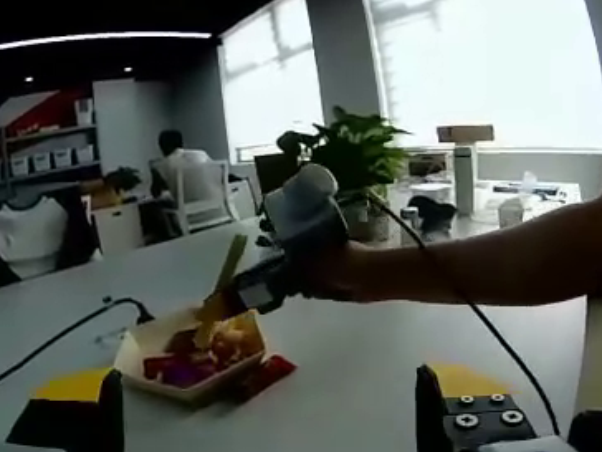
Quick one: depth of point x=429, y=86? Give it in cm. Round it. Point x=429, y=86 sits about 224 centimetres away.
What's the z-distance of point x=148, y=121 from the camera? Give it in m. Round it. It's roughly 4.66 metres from the lens.
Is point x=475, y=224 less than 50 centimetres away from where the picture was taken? Nope
